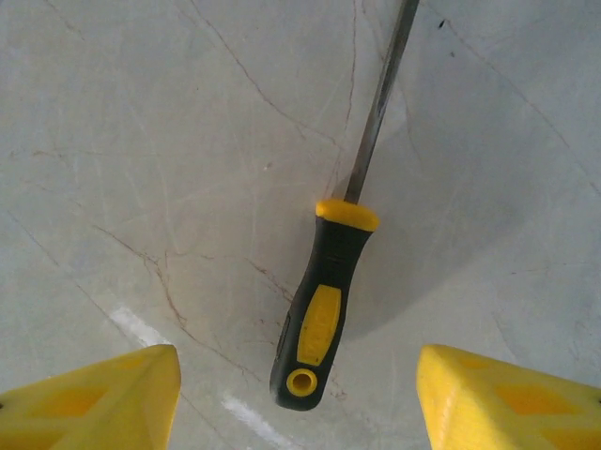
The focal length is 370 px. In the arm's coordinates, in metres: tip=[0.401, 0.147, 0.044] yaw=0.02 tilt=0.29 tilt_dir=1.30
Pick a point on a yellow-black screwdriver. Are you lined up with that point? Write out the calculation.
Yellow-black screwdriver: at (324, 300)
Where the gripper would land: (296, 351)
Error right in the picture ≈ 0.008 m
Error up in the picture ≈ 0.014 m
Picture right, in the arm's axes = (cos(yaw), sin(yaw)) = (cos(0.02), sin(0.02)) = (1.000, 0.020)
Picture up, in the arm's axes = (-sin(yaw), cos(yaw)) = (-0.020, 1.000)
Move = error right · picture right + error up · picture up = 0.008 · (1.000, 0.020) + 0.014 · (-0.020, 1.000) = (0.008, 0.014) m
Goal = tip + move = (0.401, 0.147) + (0.008, 0.014) = (0.409, 0.161) m
Length of the move = √(0.008² + 0.014²) = 0.016 m
Lined up (within 0.02 m)? 0.016 < 0.02, so yes
